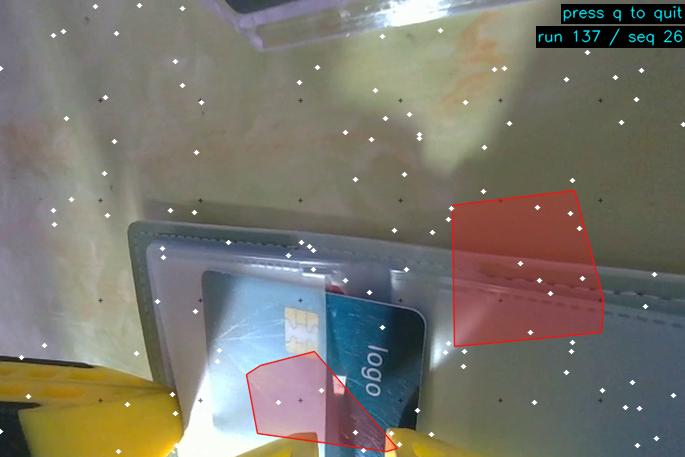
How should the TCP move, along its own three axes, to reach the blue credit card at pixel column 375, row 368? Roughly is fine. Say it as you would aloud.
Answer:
Right: zero centimetres, up: two centimetres, forward: zero centimetres
